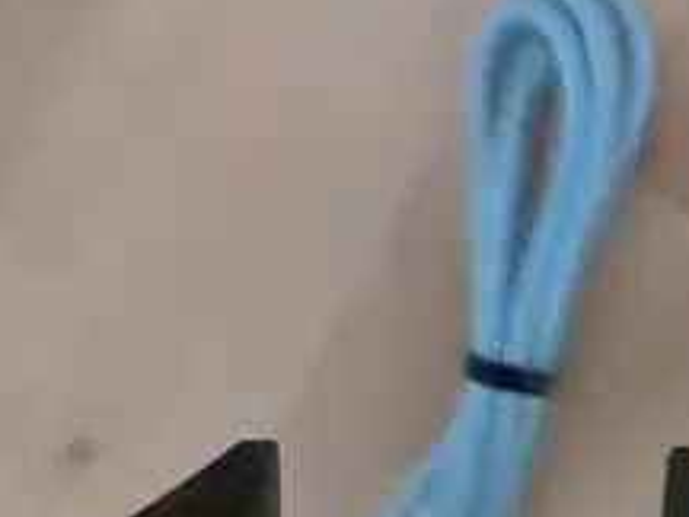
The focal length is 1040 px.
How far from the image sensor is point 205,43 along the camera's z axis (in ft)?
0.581

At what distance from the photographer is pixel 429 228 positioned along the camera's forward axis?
16.5 centimetres

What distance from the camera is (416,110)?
165mm

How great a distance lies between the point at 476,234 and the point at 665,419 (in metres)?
0.040

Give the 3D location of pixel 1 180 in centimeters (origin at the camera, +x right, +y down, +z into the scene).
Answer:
(-6.3, -1.4, 19.3)

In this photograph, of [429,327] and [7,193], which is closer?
[429,327]

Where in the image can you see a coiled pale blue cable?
(508, 336)

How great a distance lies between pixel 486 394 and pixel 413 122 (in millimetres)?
45

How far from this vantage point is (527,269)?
149 mm

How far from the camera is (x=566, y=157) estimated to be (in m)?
0.148

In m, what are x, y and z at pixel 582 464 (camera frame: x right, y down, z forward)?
(0.037, 0.032, 0.158)

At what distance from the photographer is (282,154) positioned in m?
0.173

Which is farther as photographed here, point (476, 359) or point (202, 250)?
point (202, 250)

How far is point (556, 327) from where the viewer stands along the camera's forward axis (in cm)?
15.0

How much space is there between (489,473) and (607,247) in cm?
3.9

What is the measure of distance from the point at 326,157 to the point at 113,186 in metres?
0.041

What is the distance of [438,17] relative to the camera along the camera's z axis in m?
0.163

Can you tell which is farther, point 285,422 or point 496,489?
point 285,422
